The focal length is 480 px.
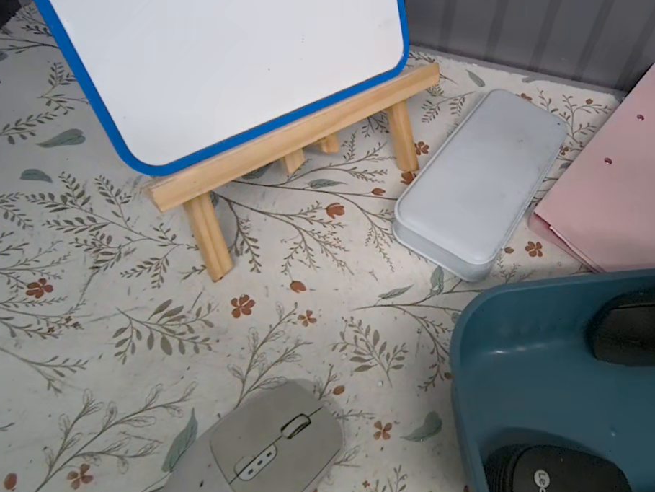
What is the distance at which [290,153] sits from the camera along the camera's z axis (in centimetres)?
36.3

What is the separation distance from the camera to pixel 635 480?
0.27 meters

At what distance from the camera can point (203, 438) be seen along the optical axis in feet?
0.92

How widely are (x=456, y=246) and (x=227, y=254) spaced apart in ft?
0.54

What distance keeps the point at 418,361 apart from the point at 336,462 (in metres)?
0.08

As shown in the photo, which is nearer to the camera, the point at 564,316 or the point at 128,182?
the point at 564,316

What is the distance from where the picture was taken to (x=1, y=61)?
1.695 feet

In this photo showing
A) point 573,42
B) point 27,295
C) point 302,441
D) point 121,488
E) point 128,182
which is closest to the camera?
point 302,441

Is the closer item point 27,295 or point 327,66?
point 327,66

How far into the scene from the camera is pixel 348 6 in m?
0.34

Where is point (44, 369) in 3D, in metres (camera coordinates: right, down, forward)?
(-0.164, 0.071, 0.348)

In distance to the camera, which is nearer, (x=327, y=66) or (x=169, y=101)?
(x=169, y=101)

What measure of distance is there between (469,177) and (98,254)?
0.915ft

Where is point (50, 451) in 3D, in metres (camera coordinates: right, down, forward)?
(-0.149, 0.109, 0.318)

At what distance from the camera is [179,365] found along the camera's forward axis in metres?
0.34

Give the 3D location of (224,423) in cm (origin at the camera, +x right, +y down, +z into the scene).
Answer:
(-5.2, 9.1, 28.4)

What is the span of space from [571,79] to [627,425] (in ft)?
1.36

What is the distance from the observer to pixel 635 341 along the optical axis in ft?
0.96

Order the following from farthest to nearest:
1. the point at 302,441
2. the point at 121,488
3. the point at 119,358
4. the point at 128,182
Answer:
1. the point at 128,182
2. the point at 119,358
3. the point at 121,488
4. the point at 302,441

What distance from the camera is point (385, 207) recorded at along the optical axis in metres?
0.42

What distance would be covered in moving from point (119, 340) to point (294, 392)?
12.3cm

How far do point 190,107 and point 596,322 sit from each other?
294 millimetres

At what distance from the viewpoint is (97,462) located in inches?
12.30
